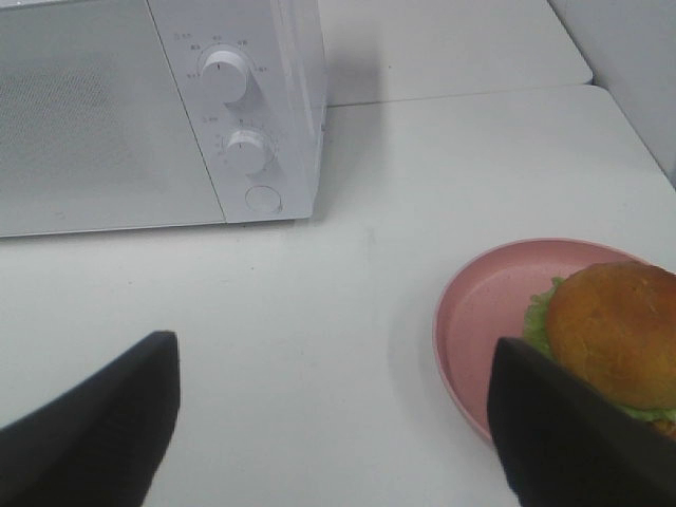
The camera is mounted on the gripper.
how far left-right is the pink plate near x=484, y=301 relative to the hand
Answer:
right 13.0cm
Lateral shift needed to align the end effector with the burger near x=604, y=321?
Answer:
right 16.3cm
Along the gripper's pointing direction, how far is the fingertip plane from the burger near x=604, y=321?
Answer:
17.5cm
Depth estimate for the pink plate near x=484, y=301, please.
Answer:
45.0cm
